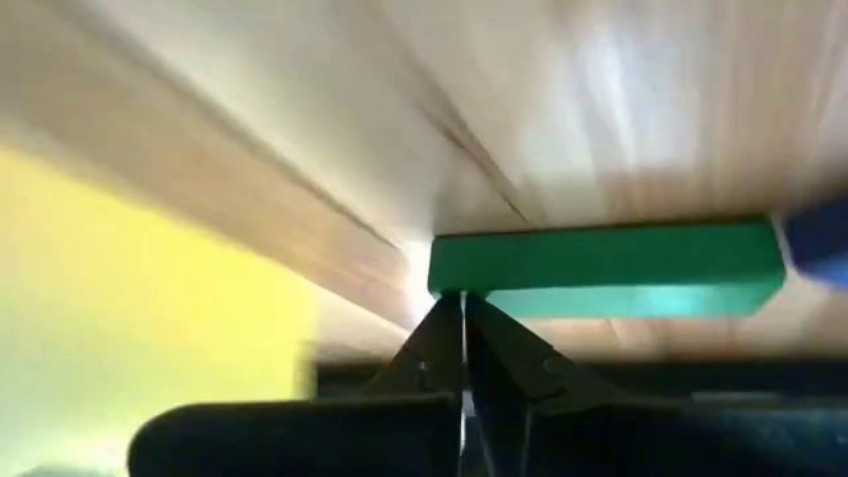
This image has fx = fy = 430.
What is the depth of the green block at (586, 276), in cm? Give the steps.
True span ~ 7.6 cm
Endpoints: (428, 285), (784, 265)
Span in the image = sqrt((784 - 428)**2 + (285 - 265)**2) = 357 px
Distance from the camera = focal length * true span / span in the image = 430 * 7.6 / 357 = 9.2 cm
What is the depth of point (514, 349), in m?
0.075
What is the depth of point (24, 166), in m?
0.090
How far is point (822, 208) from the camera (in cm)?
8.4
